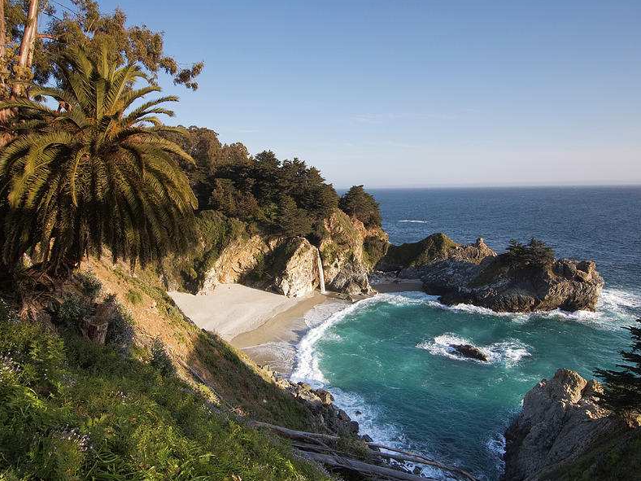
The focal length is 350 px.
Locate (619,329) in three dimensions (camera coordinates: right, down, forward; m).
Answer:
(30.54, 9.07, 36.20)

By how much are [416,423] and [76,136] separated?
23.5m

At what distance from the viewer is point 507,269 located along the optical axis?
43.9m

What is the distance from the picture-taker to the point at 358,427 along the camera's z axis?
19988 millimetres

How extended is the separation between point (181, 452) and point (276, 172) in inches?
1771

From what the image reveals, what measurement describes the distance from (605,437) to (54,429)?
18.5 metres

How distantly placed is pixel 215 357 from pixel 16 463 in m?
13.0

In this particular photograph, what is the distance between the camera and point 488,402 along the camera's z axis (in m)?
24.7

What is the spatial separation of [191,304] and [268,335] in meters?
9.92

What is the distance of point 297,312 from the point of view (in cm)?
3932

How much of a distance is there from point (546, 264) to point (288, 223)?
104 feet

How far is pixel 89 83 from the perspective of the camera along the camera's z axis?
8.67m

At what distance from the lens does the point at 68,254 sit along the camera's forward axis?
31.3 feet

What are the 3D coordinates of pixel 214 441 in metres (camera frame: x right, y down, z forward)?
(-1.97, 3.71, 6.35)

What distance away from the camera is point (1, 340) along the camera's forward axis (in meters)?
6.43

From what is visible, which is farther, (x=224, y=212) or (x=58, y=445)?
(x=224, y=212)

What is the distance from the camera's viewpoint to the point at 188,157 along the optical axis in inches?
396

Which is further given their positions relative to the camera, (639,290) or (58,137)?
(639,290)

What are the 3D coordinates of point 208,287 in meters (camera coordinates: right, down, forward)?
(-13.13, 5.52, 40.18)

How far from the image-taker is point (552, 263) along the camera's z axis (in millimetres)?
42209

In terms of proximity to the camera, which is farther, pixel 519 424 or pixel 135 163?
pixel 519 424

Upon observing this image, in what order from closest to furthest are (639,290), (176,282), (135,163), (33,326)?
(33,326), (135,163), (176,282), (639,290)

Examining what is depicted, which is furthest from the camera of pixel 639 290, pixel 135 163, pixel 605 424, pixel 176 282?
pixel 639 290
